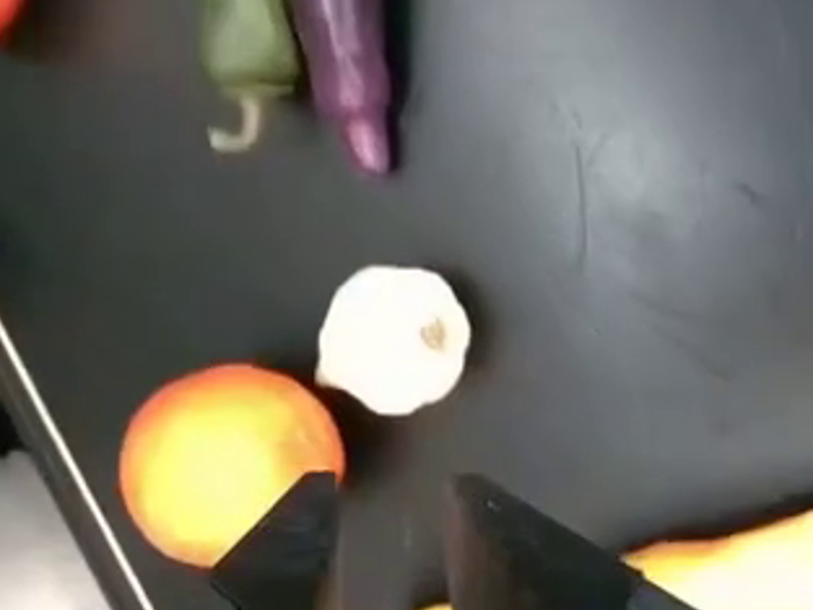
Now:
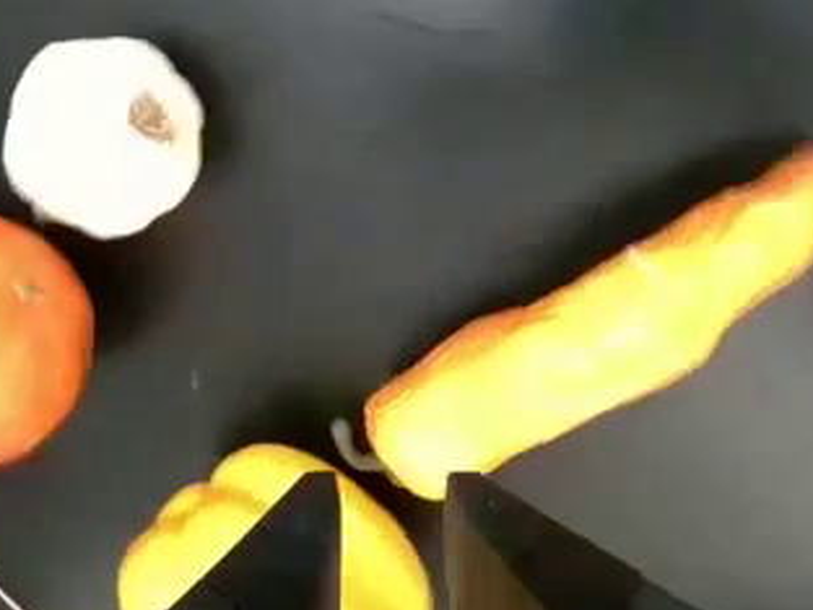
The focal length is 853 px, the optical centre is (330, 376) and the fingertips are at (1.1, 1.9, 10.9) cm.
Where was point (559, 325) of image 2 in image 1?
[733, 564]
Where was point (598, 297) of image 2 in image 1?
[774, 548]
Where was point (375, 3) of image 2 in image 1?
[626, 283]
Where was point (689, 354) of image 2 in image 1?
out of view
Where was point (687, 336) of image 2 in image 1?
out of view
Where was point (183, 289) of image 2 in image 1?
[419, 463]
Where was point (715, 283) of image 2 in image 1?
out of view
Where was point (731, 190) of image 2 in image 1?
out of view
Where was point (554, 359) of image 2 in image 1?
[727, 591]
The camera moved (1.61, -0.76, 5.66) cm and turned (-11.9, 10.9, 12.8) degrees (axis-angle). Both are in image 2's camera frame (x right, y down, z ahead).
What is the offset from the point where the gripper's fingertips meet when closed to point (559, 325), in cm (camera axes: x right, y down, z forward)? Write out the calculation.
Match in image 1: (733, 564)
Lens distortion: small
Corrected for the turn = (733, 564) rotated by (11.9, -10.9, -12.8) degrees = (555, 310)
Parallax in y = 310 - 325 = -15 px
Pixels from centre = 310 - 376 = -66 px
Depth = (focal length · move down - pixels from centre · move ahead) / parallax = (853 · (-0.76) - (-66) · 5.66) / (-15) = (-648.28 - (-373.56)) / (-15) = -274.72 / (-15) = 18.3 cm
Right of the camera = (x - centre x) · depth / focal length = (559 - 330) · 18.3 / 853 = 4.9 cm
Down from the camera = (y - centre y) · depth / focal length = (325 - 376) · 18.3 / 853 = -1.1 cm
From the fingertips = (right, down, depth) - fingertips = (4.9, -1.1, 18.3) - (1.1, 1.9, 10.9) = (3.8, -3.0, 7.4) cm
Between the fingers? no
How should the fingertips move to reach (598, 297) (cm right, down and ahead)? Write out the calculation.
Match in image 1: (774, 548)
Lens distortion: small, but the point shifts too little to triangulate reliably
Estimated depth ≈ 18.3 cm
Right of the camera = (x - centre x) · depth / focal length = (598 - 330) · 18.3 / 853 = 5.7 cm
Down from the camera = (y - centre y) · depth / focal length = (297 - 376) · 18.3 / 853 = -1.7 cm
From the fingertips = (right, down, depth) - fingertips = (5.7, -1.7, 18.3) - (1.1, 1.9, 10.9) = (4.6, -3.6, 7.4) cm
Between the fingers? no
